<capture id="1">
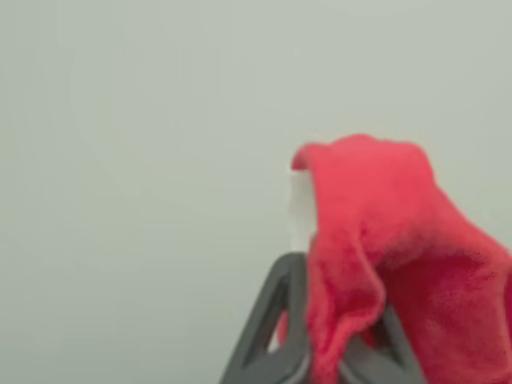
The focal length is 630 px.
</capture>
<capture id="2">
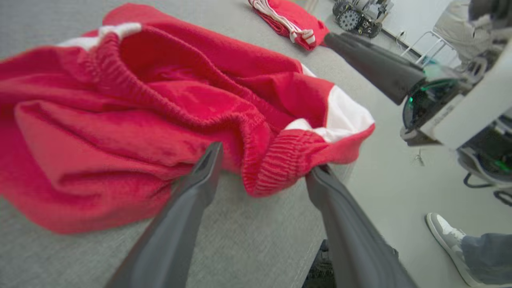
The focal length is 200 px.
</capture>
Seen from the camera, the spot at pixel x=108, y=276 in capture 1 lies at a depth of 66.4 cm.
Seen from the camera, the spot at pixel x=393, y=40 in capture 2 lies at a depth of 282.5 cm.
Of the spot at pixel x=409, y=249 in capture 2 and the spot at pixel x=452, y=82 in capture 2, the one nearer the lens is the spot at pixel x=452, y=82 in capture 2.
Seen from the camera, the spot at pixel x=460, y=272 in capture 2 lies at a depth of 60.8 cm.
